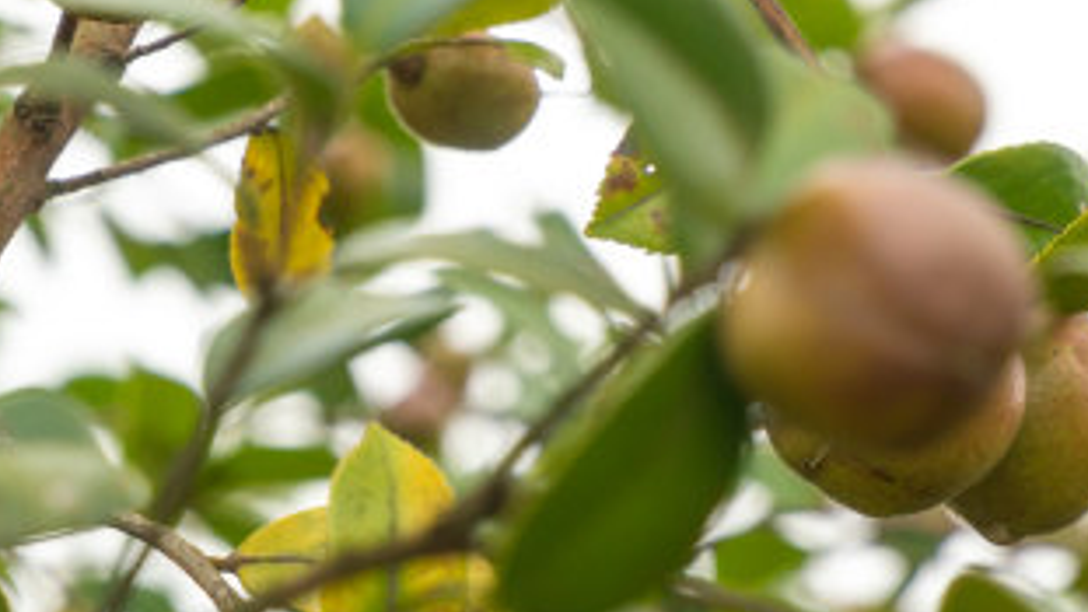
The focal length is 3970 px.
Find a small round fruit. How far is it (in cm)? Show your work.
Position in the image: (879, 306)
Opposite edges: (732, 375), (1016, 239)
Span in pixels = √((1016 − 732)² + (375 − 239)²) = 315 px
Physical span ≈ 3.7 cm
Depth = focal length × physical span ÷ span in pixels = 3970 × 3.7 ÷ 315 = 46.6 cm
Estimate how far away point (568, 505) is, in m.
0.482
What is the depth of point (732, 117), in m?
0.486
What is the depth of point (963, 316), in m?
0.469
